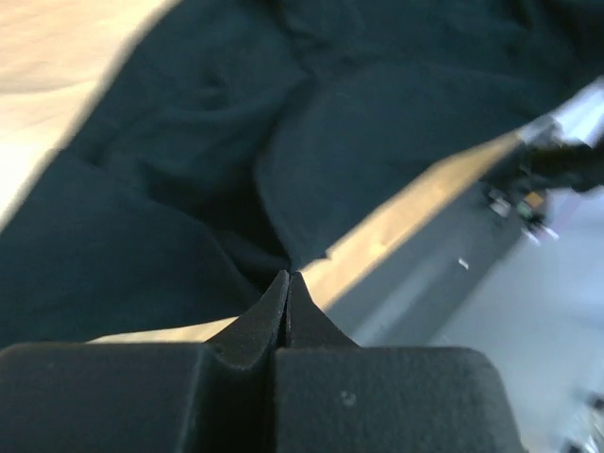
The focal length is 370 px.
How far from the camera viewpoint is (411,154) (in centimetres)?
36.0

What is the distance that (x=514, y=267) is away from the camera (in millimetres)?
511

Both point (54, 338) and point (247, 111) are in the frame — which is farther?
point (247, 111)

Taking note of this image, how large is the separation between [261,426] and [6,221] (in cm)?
21.9

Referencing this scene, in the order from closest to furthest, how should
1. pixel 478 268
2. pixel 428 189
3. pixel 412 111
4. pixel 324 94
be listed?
1. pixel 324 94
2. pixel 412 111
3. pixel 428 189
4. pixel 478 268

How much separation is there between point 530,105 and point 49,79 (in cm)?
43.6

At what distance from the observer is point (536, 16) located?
37.9cm

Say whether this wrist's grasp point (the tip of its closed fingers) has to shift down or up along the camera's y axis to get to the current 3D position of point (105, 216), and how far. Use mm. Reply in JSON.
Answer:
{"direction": "up", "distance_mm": 26}

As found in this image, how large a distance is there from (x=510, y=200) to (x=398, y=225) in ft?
0.710

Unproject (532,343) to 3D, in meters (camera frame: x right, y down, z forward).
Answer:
(0.343, 0.167, 0.550)

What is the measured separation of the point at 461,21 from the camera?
14.43 inches

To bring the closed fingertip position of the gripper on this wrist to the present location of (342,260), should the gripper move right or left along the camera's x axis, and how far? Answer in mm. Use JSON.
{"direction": "right", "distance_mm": 40}

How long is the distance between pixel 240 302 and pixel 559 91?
1.339 ft

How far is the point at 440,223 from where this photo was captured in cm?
41.5

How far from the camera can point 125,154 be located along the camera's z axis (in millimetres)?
237

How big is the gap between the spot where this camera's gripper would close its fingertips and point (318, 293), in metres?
0.181

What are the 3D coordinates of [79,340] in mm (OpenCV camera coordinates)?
(-139, 67, 226)

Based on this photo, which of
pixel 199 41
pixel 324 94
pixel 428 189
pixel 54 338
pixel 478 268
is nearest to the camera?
pixel 54 338

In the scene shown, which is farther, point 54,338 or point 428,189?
point 428,189

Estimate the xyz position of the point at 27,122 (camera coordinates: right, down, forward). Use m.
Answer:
(-0.159, -0.063, 0.210)

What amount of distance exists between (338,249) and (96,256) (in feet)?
0.633

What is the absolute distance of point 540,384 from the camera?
0.570 metres

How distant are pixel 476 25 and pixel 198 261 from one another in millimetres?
359

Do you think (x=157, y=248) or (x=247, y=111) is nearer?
(x=157, y=248)

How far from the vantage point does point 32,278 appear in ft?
0.698

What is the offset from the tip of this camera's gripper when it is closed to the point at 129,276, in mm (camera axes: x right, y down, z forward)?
(-108, 13, 90)

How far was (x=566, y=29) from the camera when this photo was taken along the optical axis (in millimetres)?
377
